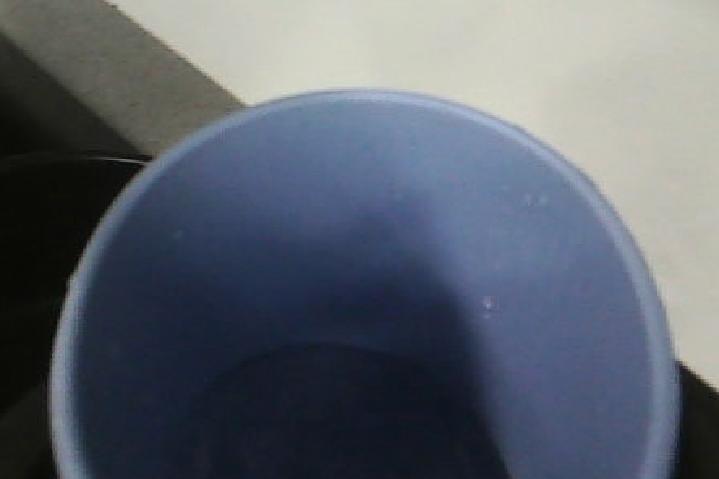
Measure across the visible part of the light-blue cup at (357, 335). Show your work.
Actual size ≈ 7.4 cm
Edges: (57, 335), (667, 335)
Size in the image = 667 - 57 = 610 px
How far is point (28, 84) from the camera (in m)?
0.569
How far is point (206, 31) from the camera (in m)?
0.588
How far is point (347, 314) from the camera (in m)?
0.149
